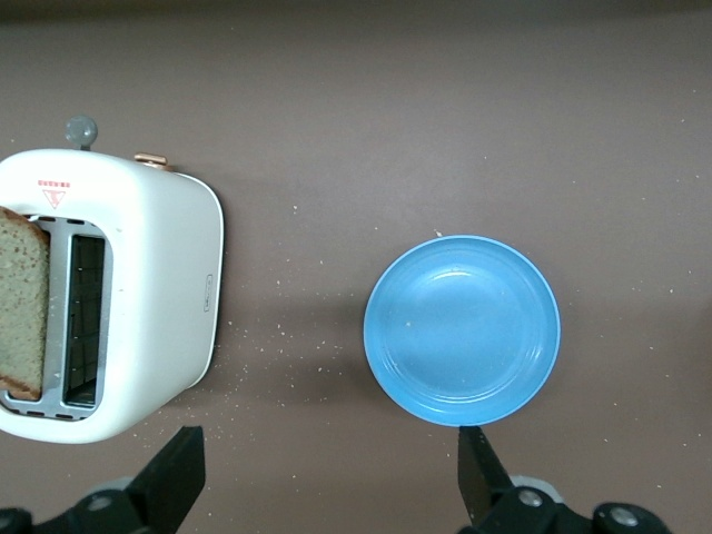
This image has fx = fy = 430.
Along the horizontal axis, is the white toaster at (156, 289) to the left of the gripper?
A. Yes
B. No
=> A
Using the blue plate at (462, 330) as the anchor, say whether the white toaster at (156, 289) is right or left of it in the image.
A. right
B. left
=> B
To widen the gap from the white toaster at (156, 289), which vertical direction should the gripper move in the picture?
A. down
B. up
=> A
